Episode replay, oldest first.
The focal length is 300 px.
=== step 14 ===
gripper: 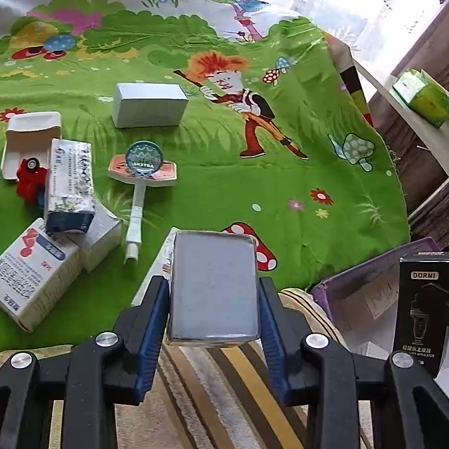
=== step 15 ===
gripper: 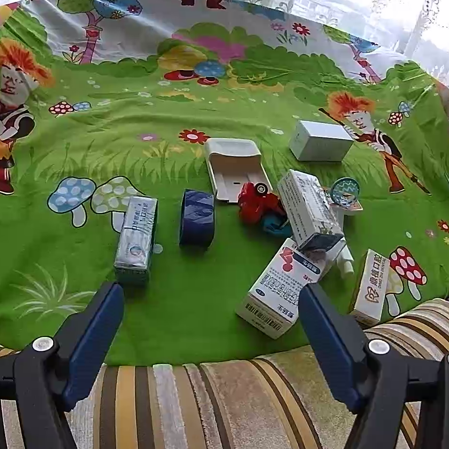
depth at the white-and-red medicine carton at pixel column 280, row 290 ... 20.6 cm
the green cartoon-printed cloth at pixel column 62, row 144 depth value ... 32.2 cm
